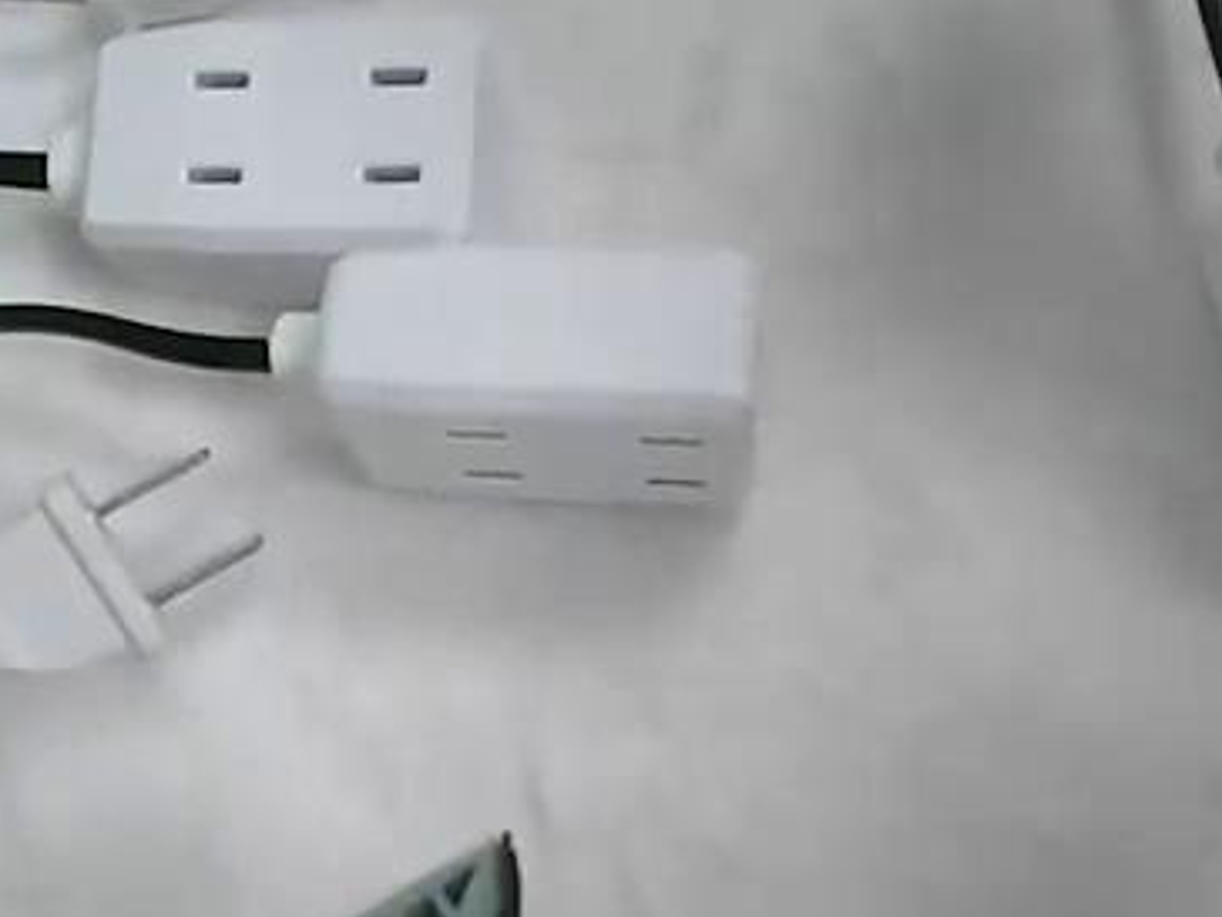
**Question:** Rejecting the object shown lower in the frame, which of the outlet block located at (532,367) or the loose plug located at (75,576) would be chosen?
**Answer:** the outlet block

**Question:** In pixel coordinates where y counts downward from the top row, which of the outlet block located at (532,367) or the loose plug located at (75,576) has the larger y value?
**Answer:** the loose plug

**Question:** After turning the printed photo 360 degrees, which side of the loose plug located at (75,576) is the outlet block located at (532,367) on, right or left?
**Answer:** right

